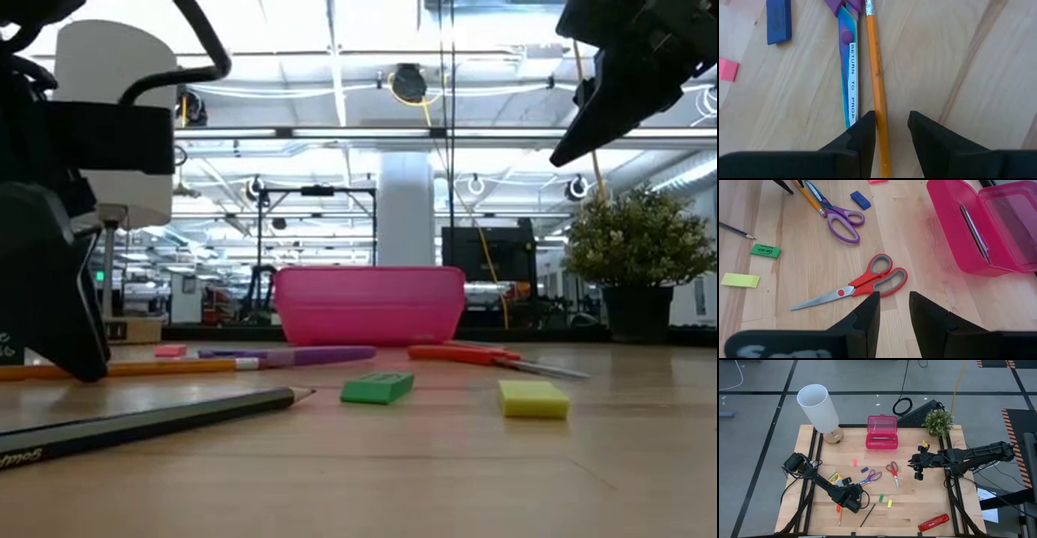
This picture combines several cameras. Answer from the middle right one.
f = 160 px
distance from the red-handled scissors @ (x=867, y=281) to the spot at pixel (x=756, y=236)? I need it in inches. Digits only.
8.7
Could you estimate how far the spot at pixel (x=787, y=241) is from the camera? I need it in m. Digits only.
0.294
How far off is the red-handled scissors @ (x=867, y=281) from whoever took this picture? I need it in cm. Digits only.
27.1
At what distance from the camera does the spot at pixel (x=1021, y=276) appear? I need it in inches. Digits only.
12.5
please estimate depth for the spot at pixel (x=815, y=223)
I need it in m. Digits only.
0.317
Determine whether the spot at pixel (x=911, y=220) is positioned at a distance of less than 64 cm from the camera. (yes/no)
Yes
